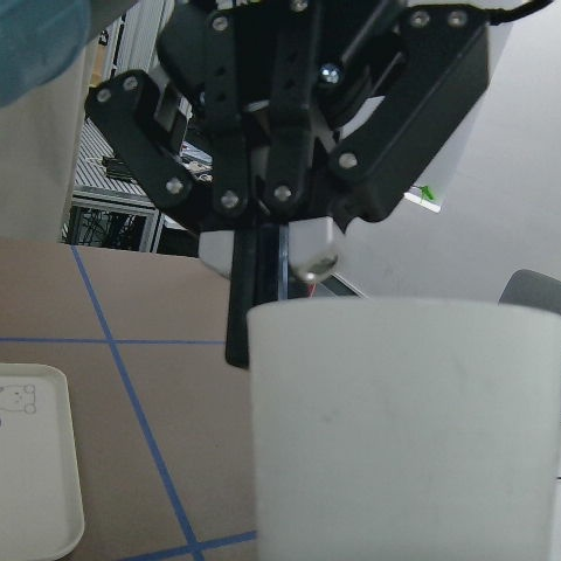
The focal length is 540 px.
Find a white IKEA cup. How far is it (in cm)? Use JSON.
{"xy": [406, 414], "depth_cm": 11.0}
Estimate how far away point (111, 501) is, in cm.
55.8
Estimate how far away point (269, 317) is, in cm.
12.6
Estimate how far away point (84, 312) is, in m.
0.901
